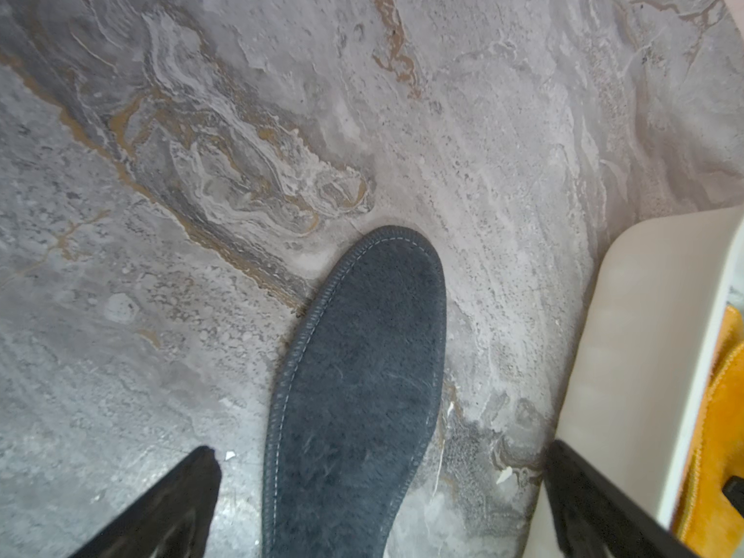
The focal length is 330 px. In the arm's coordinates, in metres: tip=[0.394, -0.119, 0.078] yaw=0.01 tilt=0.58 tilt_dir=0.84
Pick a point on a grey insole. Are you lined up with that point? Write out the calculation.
Grey insole: pixel (358, 378)
Going straight down, the gripper lands at: (330, 385)
Error right in the image ≈ 0.012 m
Error up in the image ≈ 0.002 m
Image right, in the arm's axes = (cos(yaw), sin(yaw)) = (cos(0.01), sin(0.01)) = (1.000, 0.010)
Image up, in the arm's axes = (-sin(yaw), cos(yaw)) = (-0.010, 1.000)
Move = error right × image right + error up × image up = 0.012 × (1.000, 0.010) + 0.002 × (-0.010, 1.000) = (0.012, 0.002) m
Goal = tip + move = (0.394, -0.119) + (0.012, 0.002) = (0.406, -0.117) m
Distance to move = √(0.012² + 0.002²) = 0.012 m
Lined up (within 0.02 m)? 0.012 < 0.02, so yes
